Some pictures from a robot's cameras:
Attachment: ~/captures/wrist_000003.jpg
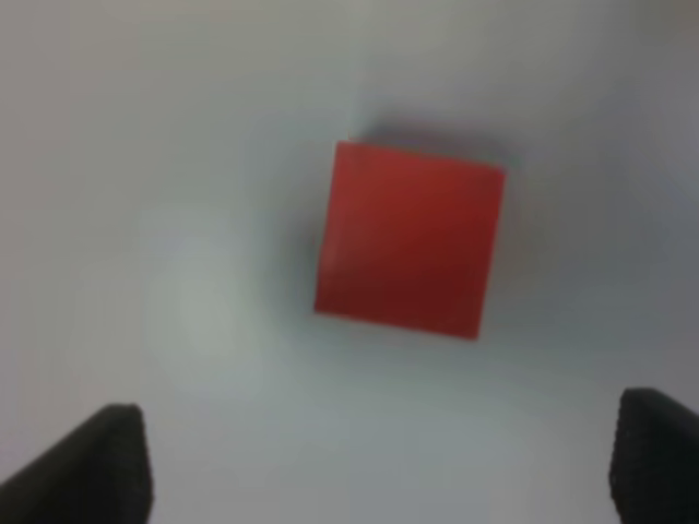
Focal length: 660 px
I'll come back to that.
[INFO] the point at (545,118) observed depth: 19cm
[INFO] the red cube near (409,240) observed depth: 15cm
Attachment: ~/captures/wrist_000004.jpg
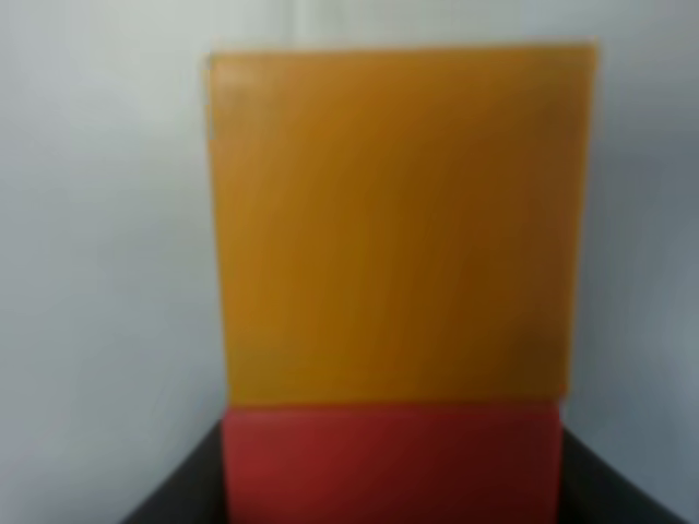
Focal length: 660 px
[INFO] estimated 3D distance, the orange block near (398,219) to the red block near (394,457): 3cm
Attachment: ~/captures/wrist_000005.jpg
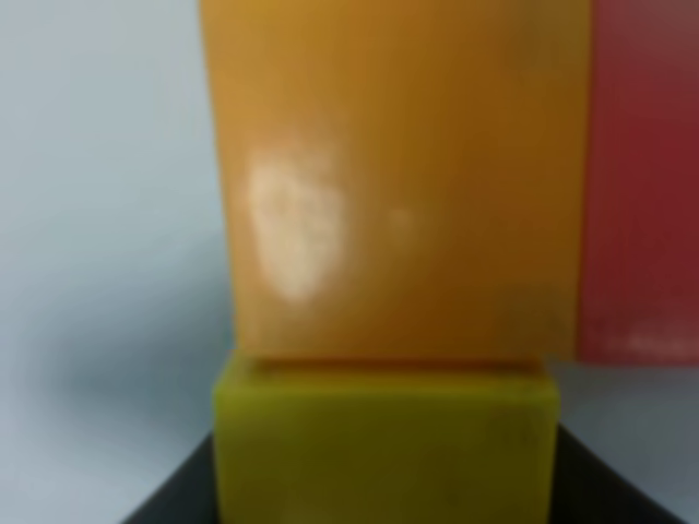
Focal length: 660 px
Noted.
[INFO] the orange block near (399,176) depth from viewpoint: 8cm
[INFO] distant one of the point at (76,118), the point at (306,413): the point at (76,118)
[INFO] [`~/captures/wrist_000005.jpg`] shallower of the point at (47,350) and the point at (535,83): the point at (535,83)
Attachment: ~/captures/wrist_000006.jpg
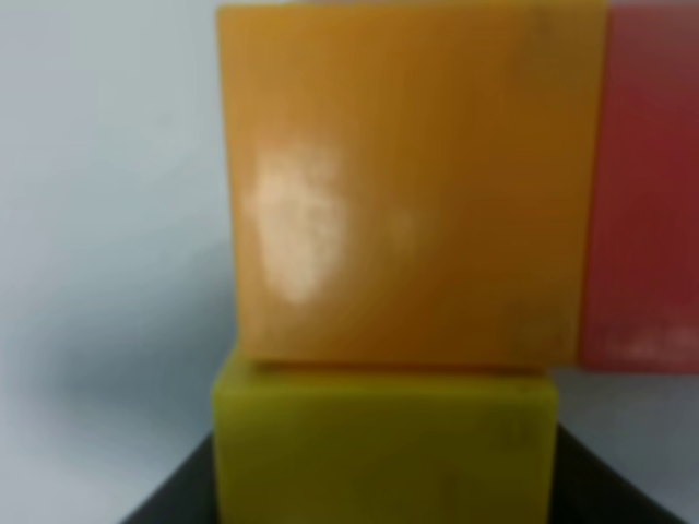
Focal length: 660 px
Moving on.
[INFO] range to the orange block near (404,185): 8cm
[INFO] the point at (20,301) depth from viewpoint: 12cm
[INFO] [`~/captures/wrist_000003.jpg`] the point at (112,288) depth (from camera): 20cm
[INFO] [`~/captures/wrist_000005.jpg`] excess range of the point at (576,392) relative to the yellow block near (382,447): 3cm
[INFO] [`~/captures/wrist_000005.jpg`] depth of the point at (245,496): 9cm
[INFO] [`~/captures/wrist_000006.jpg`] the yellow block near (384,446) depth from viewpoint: 9cm
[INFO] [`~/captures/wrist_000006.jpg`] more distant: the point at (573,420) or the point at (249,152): the point at (573,420)
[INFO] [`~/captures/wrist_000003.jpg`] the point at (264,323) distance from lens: 20cm
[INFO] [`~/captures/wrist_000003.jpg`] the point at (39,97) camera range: 19cm
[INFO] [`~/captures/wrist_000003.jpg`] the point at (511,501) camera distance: 20cm
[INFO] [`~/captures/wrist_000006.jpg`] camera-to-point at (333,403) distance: 9cm
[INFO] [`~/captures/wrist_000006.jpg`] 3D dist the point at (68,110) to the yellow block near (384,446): 8cm
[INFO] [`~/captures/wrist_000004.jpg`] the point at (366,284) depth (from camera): 9cm
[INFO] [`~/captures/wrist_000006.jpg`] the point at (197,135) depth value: 11cm
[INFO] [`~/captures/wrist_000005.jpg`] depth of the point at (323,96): 8cm
